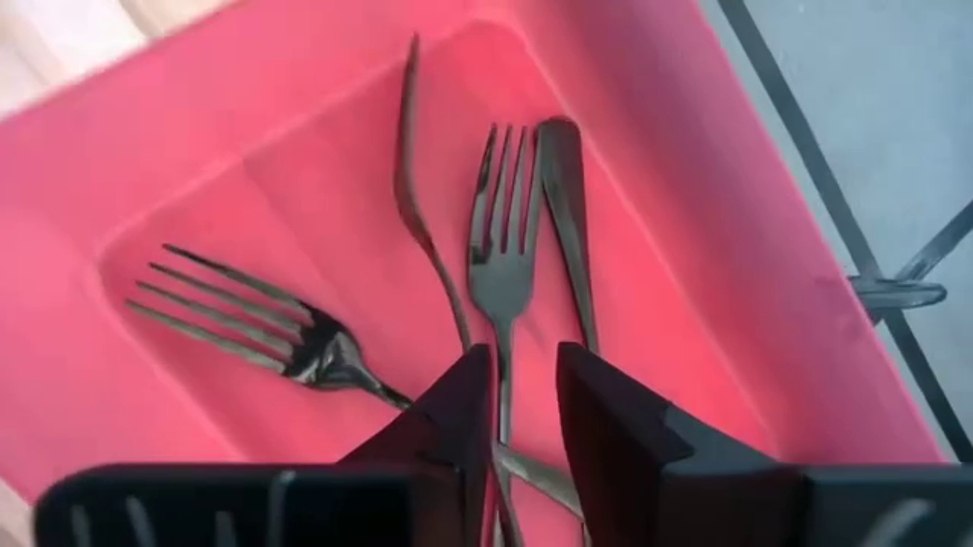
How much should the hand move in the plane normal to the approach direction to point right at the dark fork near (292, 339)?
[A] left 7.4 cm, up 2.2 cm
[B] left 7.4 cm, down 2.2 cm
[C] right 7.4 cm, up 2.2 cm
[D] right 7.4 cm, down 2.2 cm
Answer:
B
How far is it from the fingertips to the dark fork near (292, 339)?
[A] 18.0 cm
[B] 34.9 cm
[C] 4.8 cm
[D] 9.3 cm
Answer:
D
